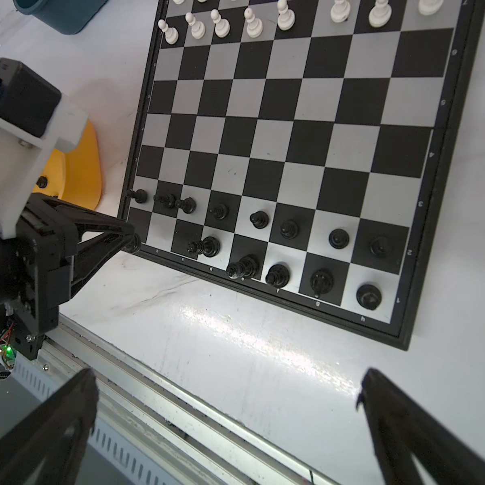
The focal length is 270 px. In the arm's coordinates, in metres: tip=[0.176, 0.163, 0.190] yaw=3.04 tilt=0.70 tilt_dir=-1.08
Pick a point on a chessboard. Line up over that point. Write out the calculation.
Chessboard: pixel (297, 128)
Going straight down, the gripper lands at: (301, 307)
Gap right in the picture ≈ 0.001 m
Gap up in the picture ≈ 0.150 m
Picture right, in the arm's axes = (cos(yaw), sin(yaw)) = (cos(3.04), sin(3.04)) = (-0.995, 0.101)
Picture up, in the arm's axes = (-sin(yaw), cos(yaw)) = (-0.101, -0.995)
Move = gap right · picture right + gap up · picture up = 0.001 · (-0.995, 0.101) + 0.150 · (-0.101, -0.995) = (-0.016, -0.149) m
Target = tip + move = (0.176, 0.163) + (-0.016, -0.149) = (0.160, 0.014) m
Distance to move = √((-0.016)² + (-0.149)²) = 0.150 m
Lined up already (within 0.02 m)? 0.150 ≥ 0.02, so no
